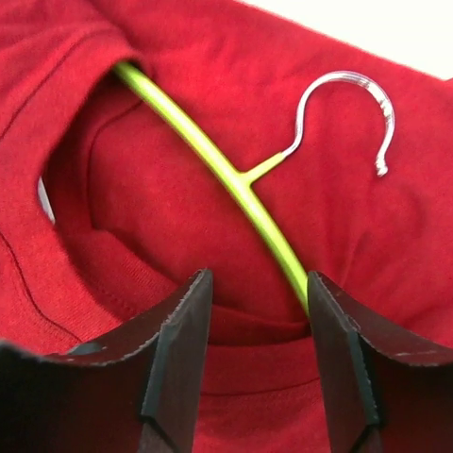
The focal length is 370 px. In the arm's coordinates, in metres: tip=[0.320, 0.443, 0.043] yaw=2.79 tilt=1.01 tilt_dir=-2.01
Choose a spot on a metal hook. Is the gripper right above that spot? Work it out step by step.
Metal hook: pixel (340, 75)
Going straight down, the gripper lands at: (254, 278)
Gap right in the image ≈ 0.041 m
Gap up in the image ≈ 0.098 m
Image right, in the arm's axes = (cos(yaw), sin(yaw)) = (cos(2.79), sin(2.79)) = (-0.939, 0.344)
Image up, in the arm's axes = (-sin(yaw), cos(yaw)) = (-0.344, -0.939)
Move = gap right × image right + gap up × image up = 0.041 × (-0.939, 0.344) + 0.098 × (-0.344, -0.939) = (-0.072, -0.078) m
Goal = tip + move = (0.320, 0.443) + (-0.072, -0.078) = (0.248, 0.365) m
Length of the move = √((-0.072)² + (-0.078)²) = 0.106 m
Lined up (within 0.02 m)? 0.106 ≥ 0.02, so no
